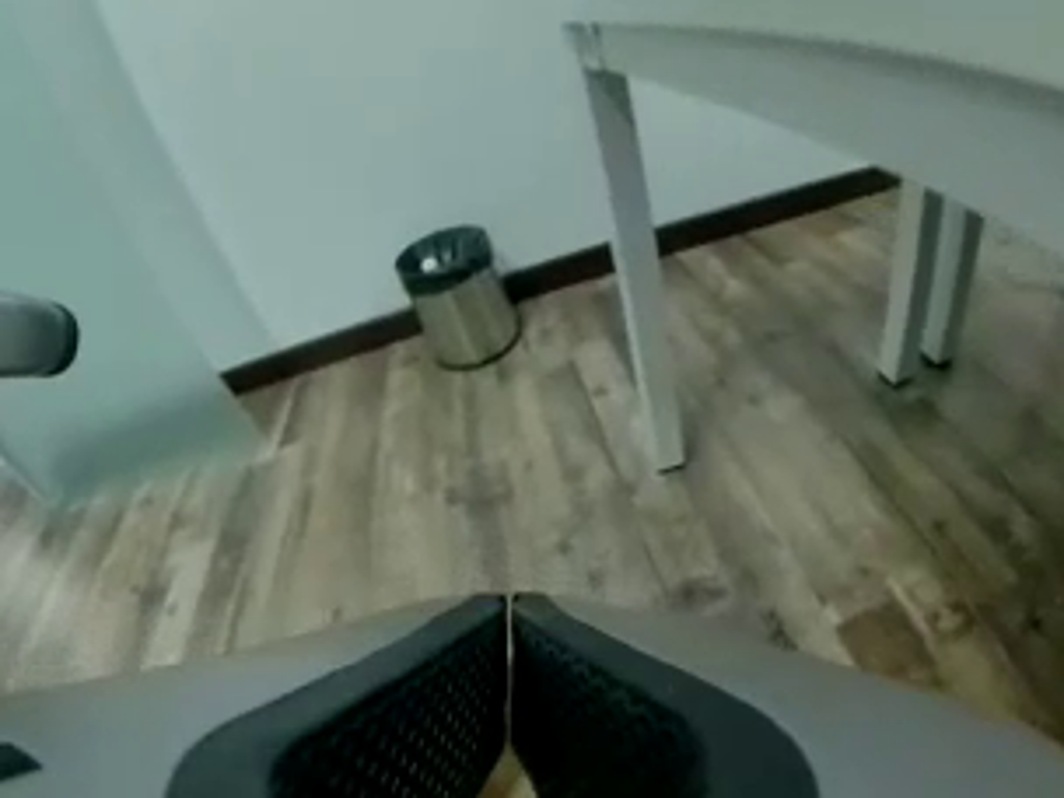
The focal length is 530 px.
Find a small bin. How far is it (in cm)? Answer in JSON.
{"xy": [467, 313], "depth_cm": 124.3}
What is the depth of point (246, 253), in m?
1.324
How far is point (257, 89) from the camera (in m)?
1.114
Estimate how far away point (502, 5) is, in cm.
110.0
